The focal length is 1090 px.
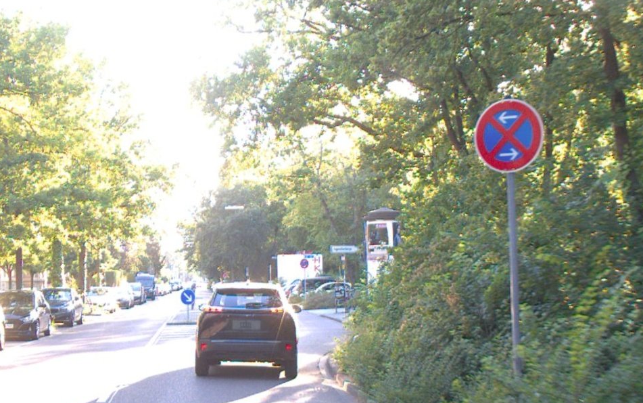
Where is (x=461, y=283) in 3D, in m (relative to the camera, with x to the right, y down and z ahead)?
(1.66, 0.94, 13.22)

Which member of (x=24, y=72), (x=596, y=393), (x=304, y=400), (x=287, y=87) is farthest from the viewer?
(x=287, y=87)

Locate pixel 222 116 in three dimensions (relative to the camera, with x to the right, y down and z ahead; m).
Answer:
(-2.72, -2.21, 29.81)

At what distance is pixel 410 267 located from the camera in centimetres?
1619

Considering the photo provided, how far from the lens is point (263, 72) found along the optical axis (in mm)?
30879

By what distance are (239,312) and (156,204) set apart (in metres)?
41.1

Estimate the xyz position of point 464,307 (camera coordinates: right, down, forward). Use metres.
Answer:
(1.79, 1.29, 14.00)

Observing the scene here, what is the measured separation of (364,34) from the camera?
19.8m

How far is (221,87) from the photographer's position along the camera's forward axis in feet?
101

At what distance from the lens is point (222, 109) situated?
29.9 meters

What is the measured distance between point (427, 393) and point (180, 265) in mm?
31183

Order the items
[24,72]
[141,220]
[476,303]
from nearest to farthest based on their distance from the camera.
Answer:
1. [476,303]
2. [24,72]
3. [141,220]

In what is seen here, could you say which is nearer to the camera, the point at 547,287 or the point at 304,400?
the point at 547,287

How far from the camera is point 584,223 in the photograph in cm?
1014

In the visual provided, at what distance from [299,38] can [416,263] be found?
1470 cm

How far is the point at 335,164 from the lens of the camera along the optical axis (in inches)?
3047

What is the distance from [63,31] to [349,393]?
9.98 metres

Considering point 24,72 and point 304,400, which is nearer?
point 304,400

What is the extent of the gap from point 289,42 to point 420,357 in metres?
22.2

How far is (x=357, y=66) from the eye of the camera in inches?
810

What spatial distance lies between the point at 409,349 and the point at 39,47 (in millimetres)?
10669

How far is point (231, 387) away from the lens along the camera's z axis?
53.1 ft

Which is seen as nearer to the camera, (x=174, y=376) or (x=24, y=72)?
(x=174, y=376)
